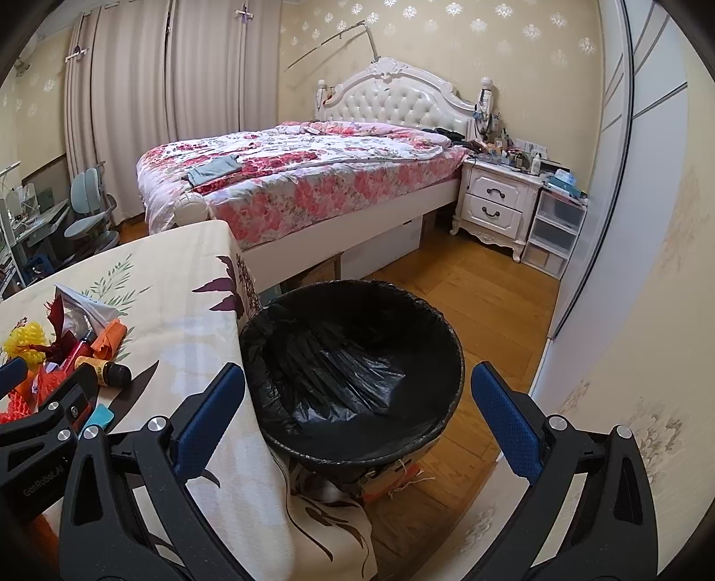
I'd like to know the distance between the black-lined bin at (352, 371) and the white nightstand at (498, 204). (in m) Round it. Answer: 1.6 m
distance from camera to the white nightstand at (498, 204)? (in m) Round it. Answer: 1.5 m
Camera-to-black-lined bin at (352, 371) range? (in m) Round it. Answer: 0.4 m
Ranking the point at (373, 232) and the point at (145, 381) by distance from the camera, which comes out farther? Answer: the point at (373, 232)
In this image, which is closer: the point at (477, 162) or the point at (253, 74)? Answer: the point at (477, 162)
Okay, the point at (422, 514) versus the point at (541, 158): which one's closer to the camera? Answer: the point at (422, 514)
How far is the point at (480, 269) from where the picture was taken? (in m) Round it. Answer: 1.5 m
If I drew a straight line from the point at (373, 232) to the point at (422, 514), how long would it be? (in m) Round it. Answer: 1.1 m
